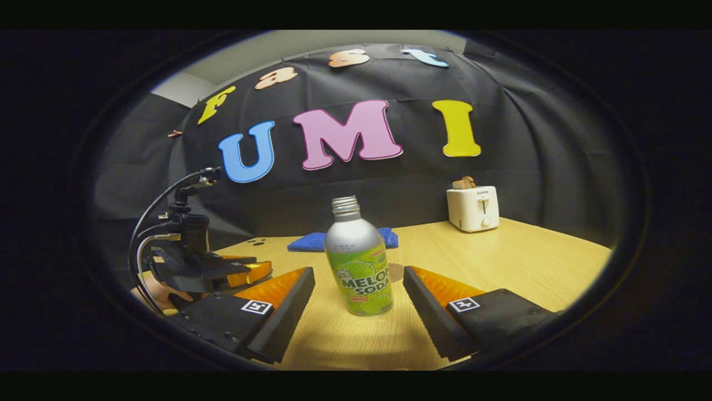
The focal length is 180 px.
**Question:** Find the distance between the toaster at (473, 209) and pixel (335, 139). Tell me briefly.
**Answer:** Straight line: 55.4 cm.

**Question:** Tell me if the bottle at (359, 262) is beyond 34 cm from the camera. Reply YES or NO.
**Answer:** NO

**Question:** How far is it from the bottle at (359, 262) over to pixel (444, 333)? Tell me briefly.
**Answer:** roughly 11.9 cm

